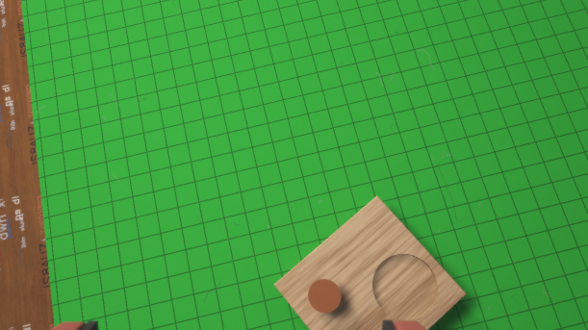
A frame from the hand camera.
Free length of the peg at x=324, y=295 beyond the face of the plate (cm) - 1.1 cm
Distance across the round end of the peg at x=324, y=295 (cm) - 1.9 cm
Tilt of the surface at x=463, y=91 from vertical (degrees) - 90°
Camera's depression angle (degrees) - 76°
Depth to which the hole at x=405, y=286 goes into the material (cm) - 0.3 cm
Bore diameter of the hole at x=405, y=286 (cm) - 3.8 cm
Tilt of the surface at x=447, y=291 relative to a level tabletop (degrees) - 0°
